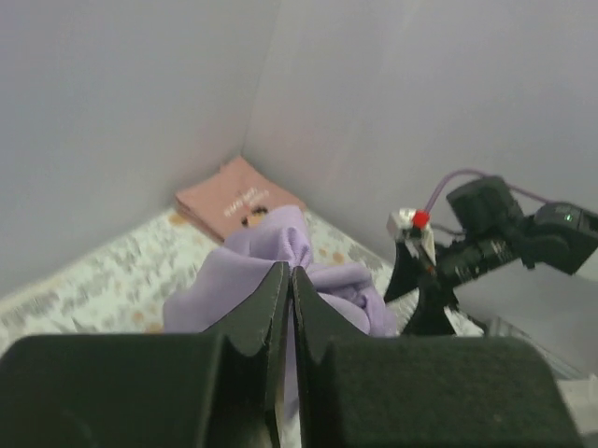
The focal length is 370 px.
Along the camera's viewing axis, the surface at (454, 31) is 60.9 cm out.
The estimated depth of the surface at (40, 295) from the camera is 57.8 cm.
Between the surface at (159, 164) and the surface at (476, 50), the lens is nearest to the surface at (476, 50).
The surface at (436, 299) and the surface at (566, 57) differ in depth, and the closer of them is the surface at (436, 299).
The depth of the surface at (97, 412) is 3.0 cm.
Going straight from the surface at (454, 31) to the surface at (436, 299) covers 45.4 cm.
